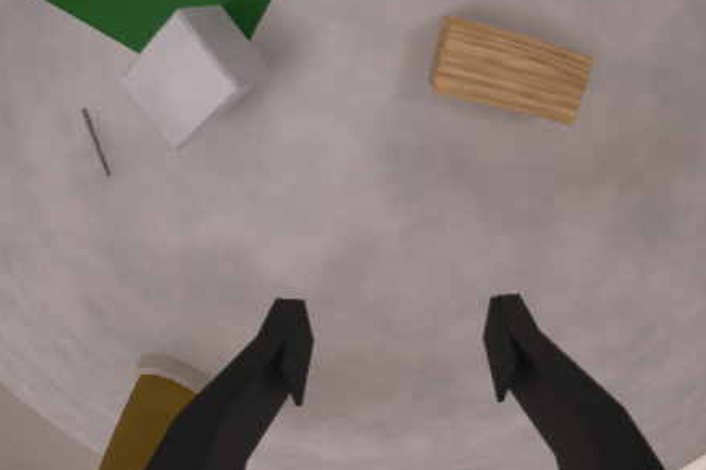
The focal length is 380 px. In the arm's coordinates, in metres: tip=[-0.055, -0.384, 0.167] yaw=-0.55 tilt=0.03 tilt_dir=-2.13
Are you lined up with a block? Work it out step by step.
Block: pixel (508, 70)
Where the gripper would land: (395, 194)
Gap right in the image ≈ 0.045 m
Gap up in the image ≈ 0.071 m
Image right, in the arm's axes = (cos(yaw), sin(yaw)) = (cos(-0.55), sin(-0.55)) = (0.853, -0.523)
Image up, in the arm's axes = (-sin(yaw), cos(yaw)) = (0.523, 0.853)
Move = gap right * image right + gap up * image up = 0.045 * (0.853, -0.523) + 0.071 * (0.523, 0.853) = (0.076, 0.037) m
Target = tip + move = (-0.055, -0.384) + (0.076, 0.037) = (0.021, -0.347) m
Distance to move = sqrt(0.076^2 + 0.037^2) = 0.085 m
Lined up (within 0.02 m)? 0.085 >= 0.02, so no
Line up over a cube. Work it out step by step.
Cube: pixel (193, 71)
Where the gripper would land: (395, 194)
Gap right in the image ≈ -0.077 m
Gap up in the image ≈ 0.078 m
Image right, in the arm's axes = (cos(yaw), sin(yaw)) = (cos(-0.55), sin(-0.55)) = (0.853, -0.523)
Image up, in the arm's axes = (-sin(yaw), cos(yaw)) = (0.523, 0.853)
Move = gap right * image right + gap up * image up = -0.077 * (0.853, -0.523) + 0.078 * (0.523, 0.853) = (-0.025, 0.107) m
Target = tip + move = (-0.055, -0.384) + (-0.025, 0.107) = (-0.080, -0.277) m
Distance to move = sqrt((-0.025)^2 + 0.107^2) = 0.110 m
Lined up to begin with (within 0.02 m)? 0.110 >= 0.02, so no
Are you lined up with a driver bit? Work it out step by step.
Driver bit: pixel (96, 142)
Where the gripper would land: (395, 194)
Gap right in the image ≈ -0.182 m
Gap up in the image ≈ 0.041 m
Image right, in the arm's axes = (cos(yaw), sin(yaw)) = (cos(-0.55), sin(-0.55)) = (0.853, -0.523)
Image up, in the arm's axes = (-sin(yaw), cos(yaw)) = (0.523, 0.853)
Move = gap right * image right + gap up * image up = -0.182 * (0.853, -0.523) + 0.041 * (0.523, 0.853) = (-0.134, 0.130) m
Target = tip + move = (-0.055, -0.384) + (-0.134, 0.130) = (-0.189, -0.254) m
Distance to move = sqrt((-0.134)^2 + 0.130^2) = 0.187 m
Lined up (within 0.02 m)? 0.187 >= 0.02, so no
